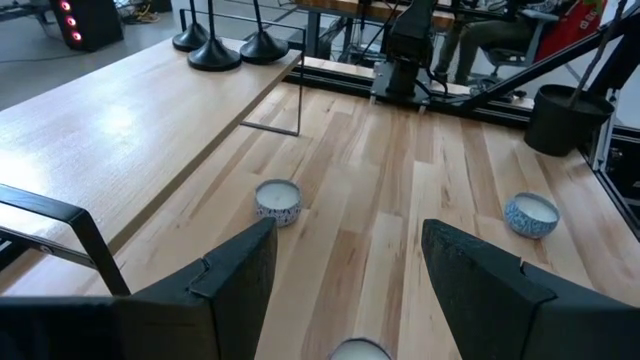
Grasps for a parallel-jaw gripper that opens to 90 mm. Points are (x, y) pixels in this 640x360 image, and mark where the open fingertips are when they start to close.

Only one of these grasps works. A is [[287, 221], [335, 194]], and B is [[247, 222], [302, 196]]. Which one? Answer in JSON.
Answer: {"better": "B", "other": "finger_hits_object"}

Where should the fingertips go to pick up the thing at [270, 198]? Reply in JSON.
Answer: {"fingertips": [[247, 209], [308, 209]]}

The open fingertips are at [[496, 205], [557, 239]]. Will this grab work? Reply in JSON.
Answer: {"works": true}

